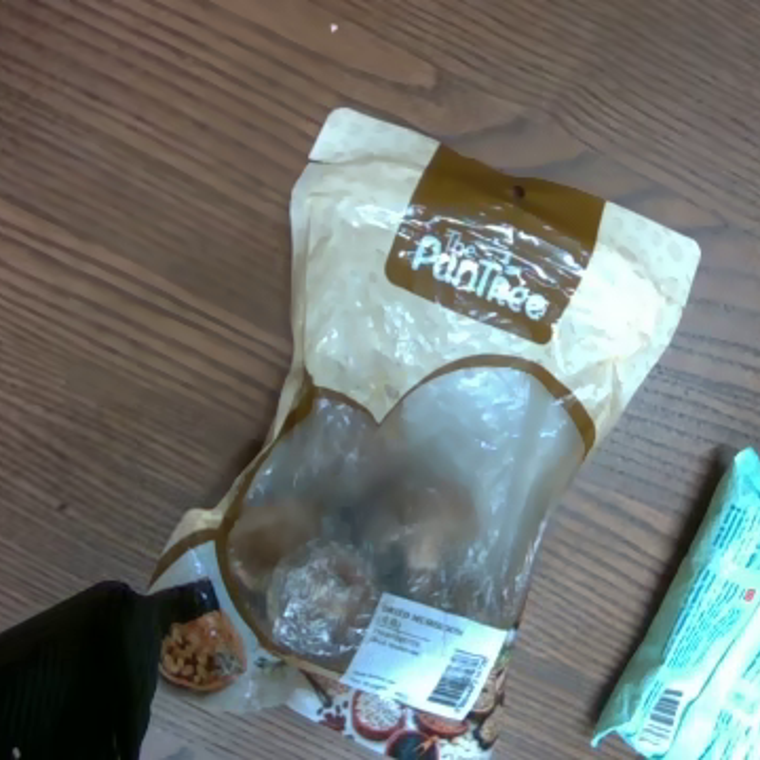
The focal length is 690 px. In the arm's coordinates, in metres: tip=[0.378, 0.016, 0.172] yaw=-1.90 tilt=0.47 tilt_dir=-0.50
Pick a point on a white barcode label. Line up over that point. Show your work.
White barcode label: at (431, 666)
Where the gripper would land: (437, 480)
Error right in the picture ≈ -0.001 m
Error up in the picture ≈ -0.064 m
Picture right, in the arm's axes = (cos(yaw), sin(yaw)) = (cos(-1.90), sin(-1.90)) = (-0.323, -0.946)
Picture up, in the arm's axes = (-sin(yaw), cos(yaw)) = (0.946, -0.323)
Move = error right * picture right + error up * picture up = -0.001 * (-0.323, -0.946) + (-0.064) * (0.946, -0.323) = (-0.060, 0.022) m
Goal = tip + move = (0.378, 0.016) + (-0.060, 0.022) = (0.318, 0.038) m
Length of the move = sqrt((-0.060)^2 + 0.022^2) = 0.064 m
Lined up to begin with (within 0.02 m)? 0.064 >= 0.02, so no
